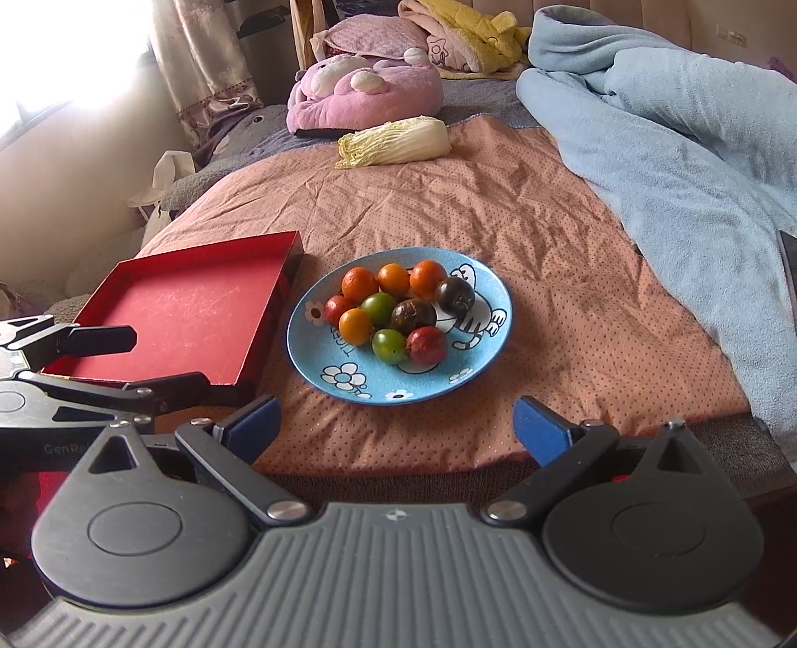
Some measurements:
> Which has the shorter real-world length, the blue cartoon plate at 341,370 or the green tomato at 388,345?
green tomato
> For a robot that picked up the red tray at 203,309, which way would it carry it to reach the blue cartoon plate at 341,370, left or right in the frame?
right
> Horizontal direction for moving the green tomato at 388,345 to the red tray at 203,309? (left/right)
left
